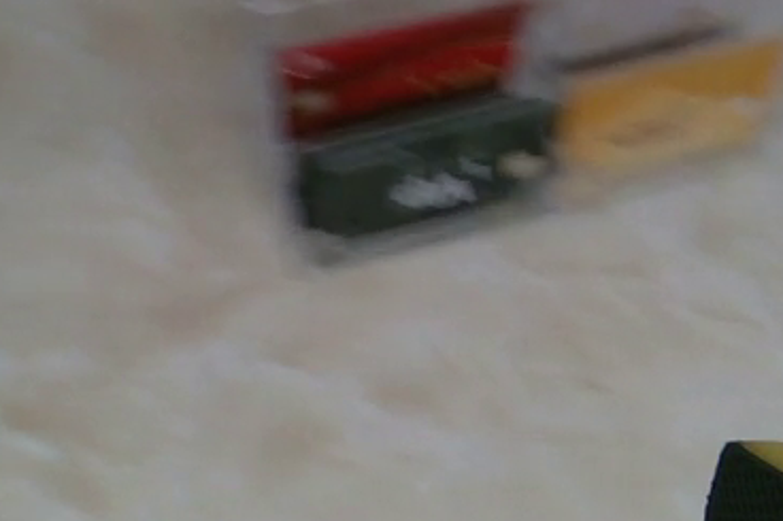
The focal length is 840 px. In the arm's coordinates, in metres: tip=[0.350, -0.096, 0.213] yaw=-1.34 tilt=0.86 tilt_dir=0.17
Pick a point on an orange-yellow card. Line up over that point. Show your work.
Orange-yellow card: at (673, 105)
Going straight down, the gripper lands at: (255, 514)
Error right in the picture: about 0.141 m
Error up in the picture: about 0.131 m
Picture right, in the arm's axes = (cos(yaw), sin(yaw)) = (cos(-1.34), sin(-1.34)) = (0.229, -0.973)
Picture up, in the arm's axes = (-sin(yaw), cos(yaw)) = (0.973, 0.229)
Move = error right * picture right + error up * picture up = 0.141 * (0.229, -0.973) + 0.131 * (0.973, 0.229) = (0.160, -0.107) m
Goal = tip + move = (0.350, -0.096) + (0.160, -0.107) = (0.510, -0.203) m
Distance to move = sqrt(0.160^2 + (-0.107)^2) = 0.192 m
Lined up to begin with (within 0.02 m)? 0.192 >= 0.02, so no
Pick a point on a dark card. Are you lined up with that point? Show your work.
Dark card: at (422, 179)
Going straight down, the gripper lands at: (255, 514)
Error right in the picture: about 0.052 m
Error up in the picture: about 0.103 m
Picture right, in the arm's axes = (cos(yaw), sin(yaw)) = (cos(-1.34), sin(-1.34)) = (0.229, -0.973)
Picture up, in the arm's axes = (-sin(yaw), cos(yaw)) = (0.973, 0.229)
Move = error right * picture right + error up * picture up = 0.052 * (0.229, -0.973) + 0.103 * (0.973, 0.229) = (0.112, -0.027) m
Goal = tip + move = (0.350, -0.096) + (0.112, -0.027) = (0.462, -0.123) m
Distance to move = sqrt(0.112^2 + (-0.027)^2) = 0.115 m
Lined up (within 0.02 m)? 0.115 >= 0.02, so no
